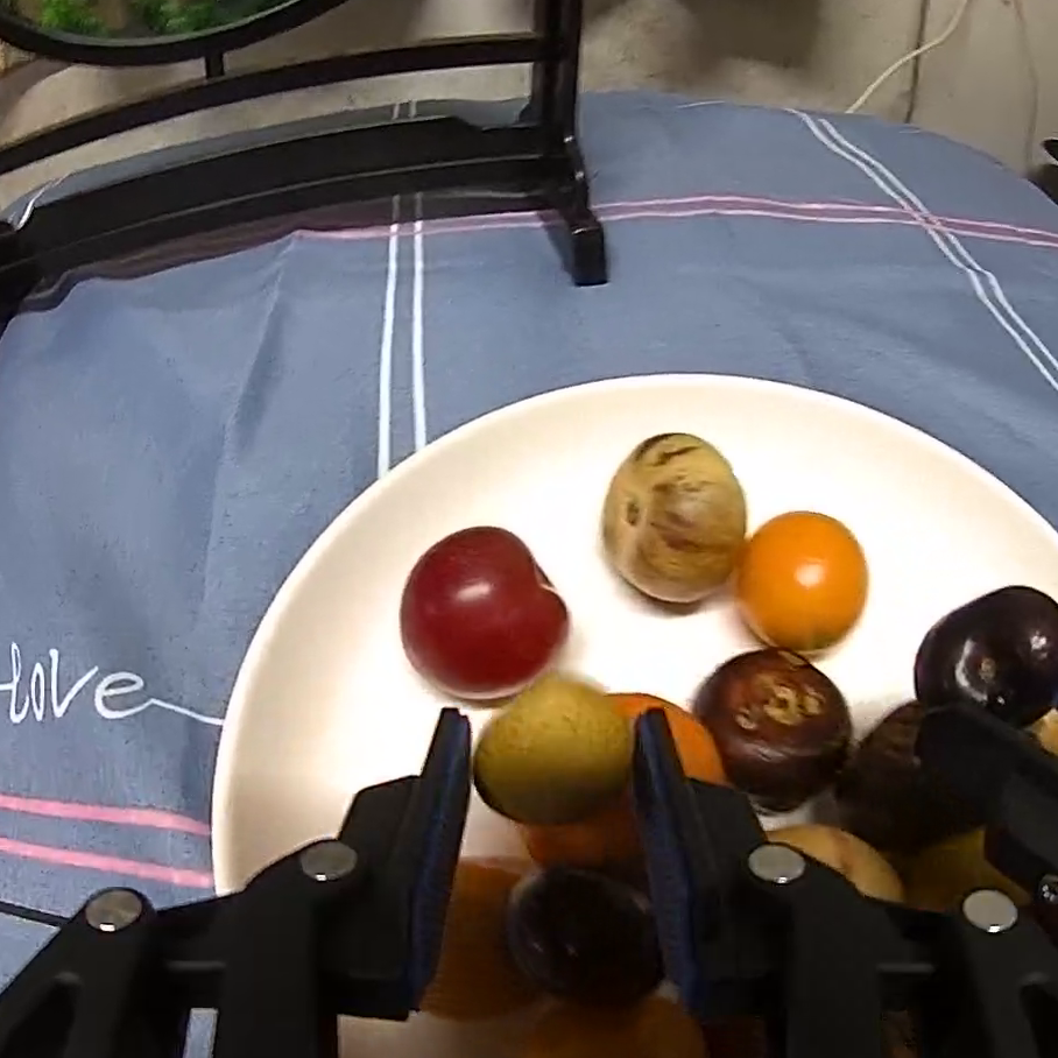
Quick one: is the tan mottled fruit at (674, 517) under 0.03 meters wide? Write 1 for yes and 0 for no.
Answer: 0
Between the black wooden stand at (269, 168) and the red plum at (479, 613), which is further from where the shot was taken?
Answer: black wooden stand
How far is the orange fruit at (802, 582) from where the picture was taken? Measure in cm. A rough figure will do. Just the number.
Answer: 18
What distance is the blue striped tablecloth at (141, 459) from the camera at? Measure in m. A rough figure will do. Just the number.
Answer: 0.24
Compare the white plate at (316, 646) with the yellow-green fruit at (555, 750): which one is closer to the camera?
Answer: yellow-green fruit
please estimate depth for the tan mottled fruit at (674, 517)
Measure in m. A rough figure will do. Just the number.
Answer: 0.18
